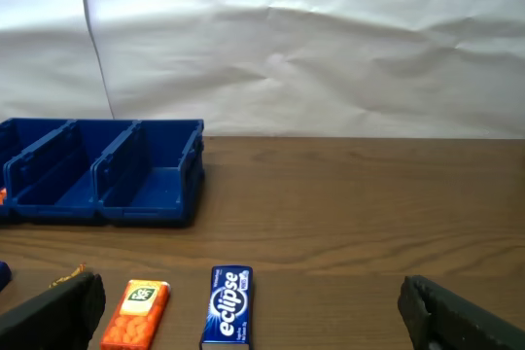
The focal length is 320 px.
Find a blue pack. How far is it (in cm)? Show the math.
Pixel: (227, 326)
Opposite edges: (208, 307), (250, 308)
Size in pixels = sqrt((250 - 208)^2 + (308 - 307)^2) = 42 px
Real size ≈ 3.5 cm
Distance = focal length * real size / size in pixels = 320 * 3.5 / 42 = 26.7 cm
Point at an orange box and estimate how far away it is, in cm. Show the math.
Pixel: (136, 317)
Opposite edges: (116, 308), (158, 326)
Size in pixels = sqrt((158 - 116)^2 + (326 - 308)^2) = 46 px
Real size ≈ 3.8 cm
Distance = focal length * real size / size in pixels = 320 * 3.8 / 46 = 26.4 cm
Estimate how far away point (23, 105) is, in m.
0.578
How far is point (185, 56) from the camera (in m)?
0.520
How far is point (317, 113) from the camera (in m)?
0.564
